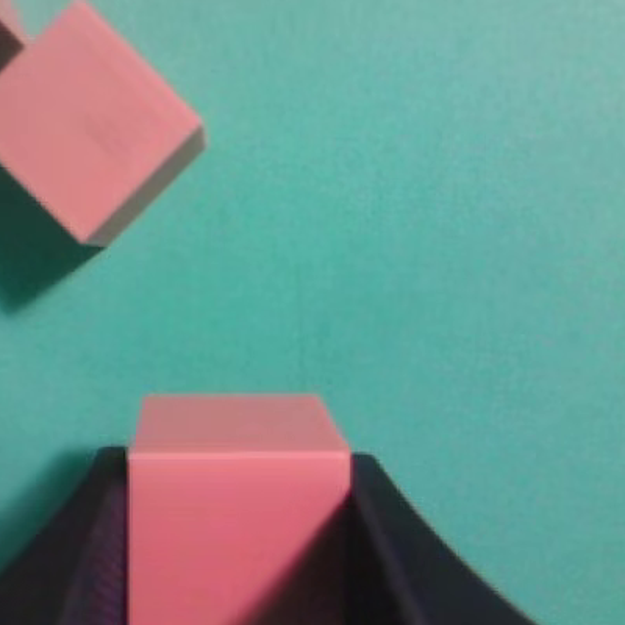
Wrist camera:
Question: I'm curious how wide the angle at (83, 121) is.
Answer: I'd put it at 35 mm.

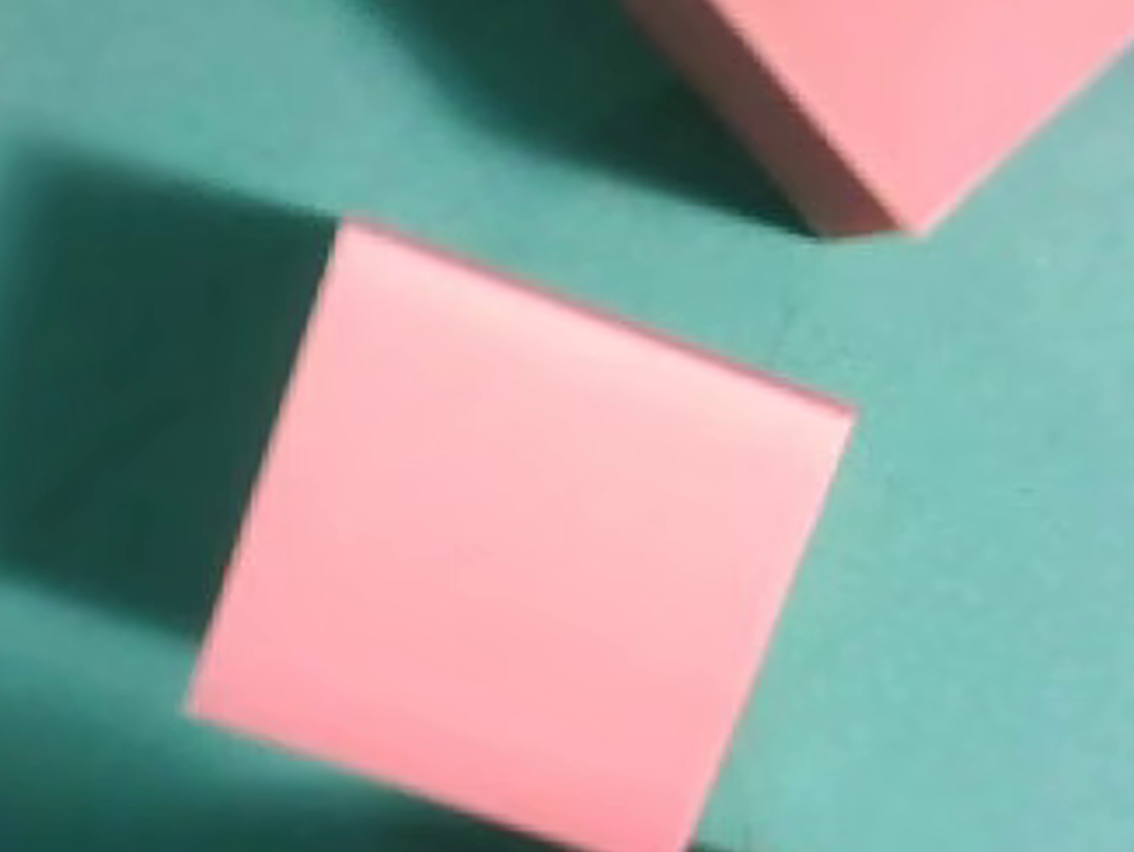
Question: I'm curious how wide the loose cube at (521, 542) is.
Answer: I'd put it at 31 mm.

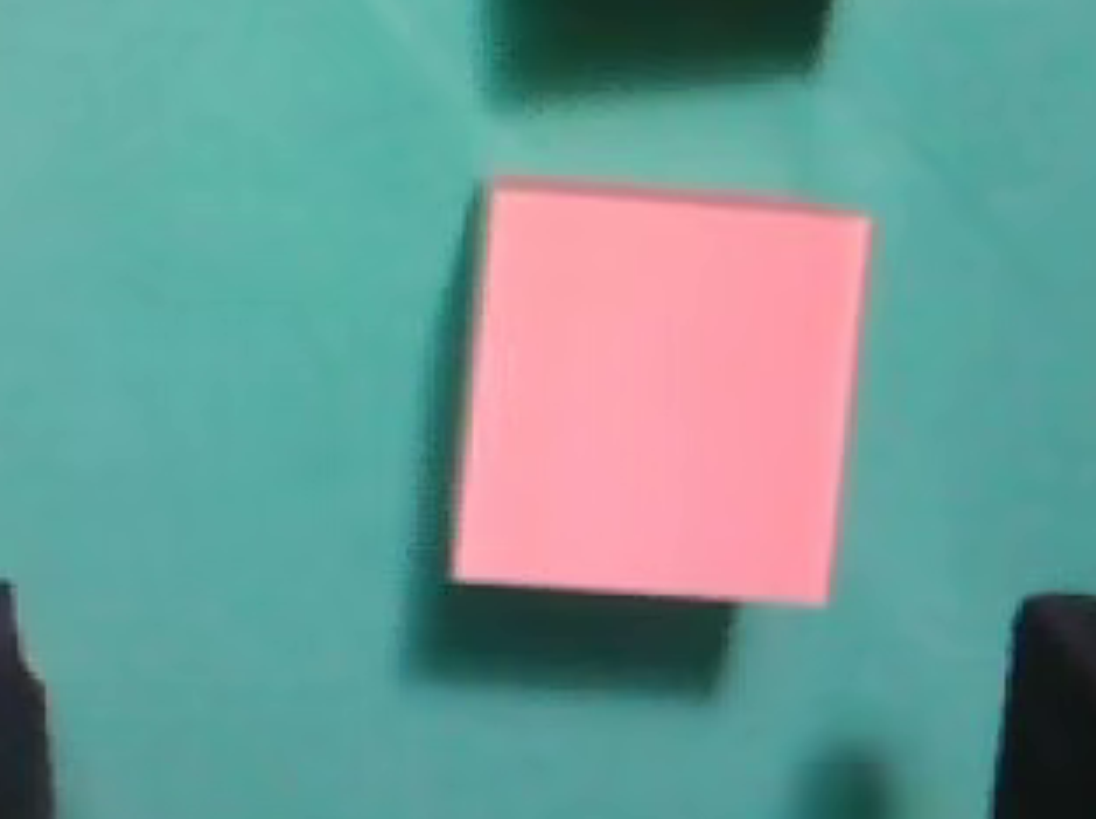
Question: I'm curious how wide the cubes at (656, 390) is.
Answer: I'd put it at 31 mm.

